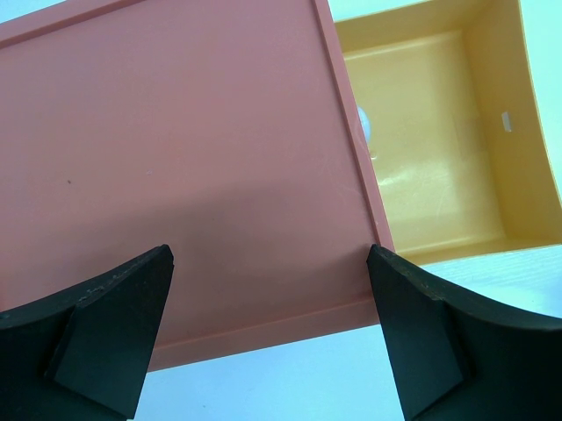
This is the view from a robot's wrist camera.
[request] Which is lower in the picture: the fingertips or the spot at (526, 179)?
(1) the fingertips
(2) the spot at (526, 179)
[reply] (1)
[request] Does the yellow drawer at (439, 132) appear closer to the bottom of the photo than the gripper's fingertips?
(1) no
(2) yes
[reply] (1)
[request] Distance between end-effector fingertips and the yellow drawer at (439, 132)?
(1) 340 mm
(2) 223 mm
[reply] (2)
